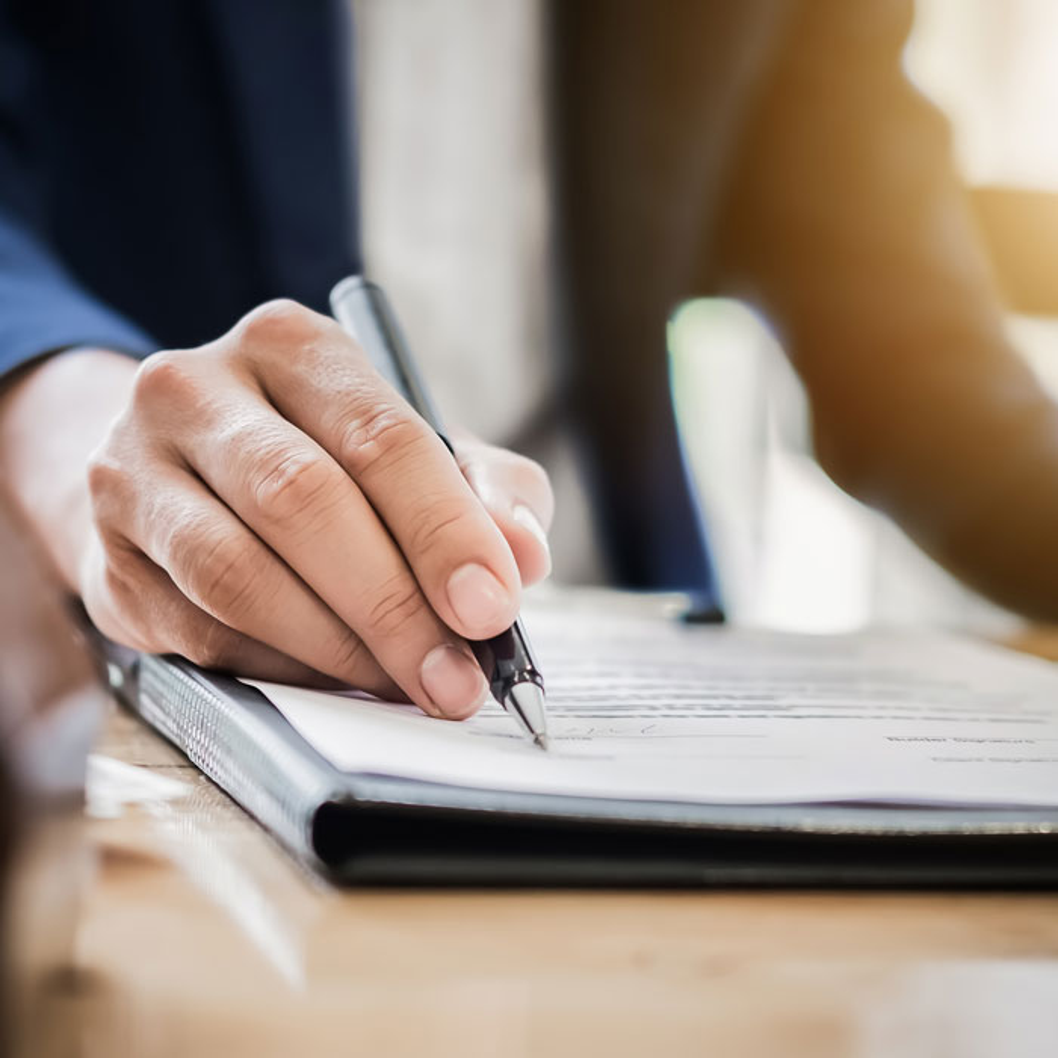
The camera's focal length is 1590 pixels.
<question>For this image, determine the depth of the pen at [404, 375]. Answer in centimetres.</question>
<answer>38.9 cm.</answer>
